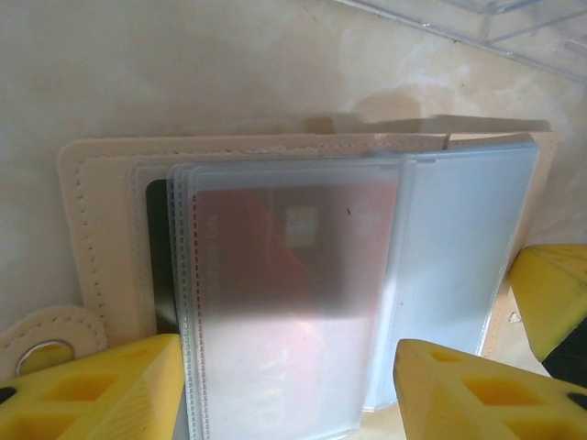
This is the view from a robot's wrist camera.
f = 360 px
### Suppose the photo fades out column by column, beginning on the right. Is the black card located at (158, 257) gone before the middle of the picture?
No

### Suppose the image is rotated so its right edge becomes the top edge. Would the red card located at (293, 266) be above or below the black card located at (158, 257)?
Above

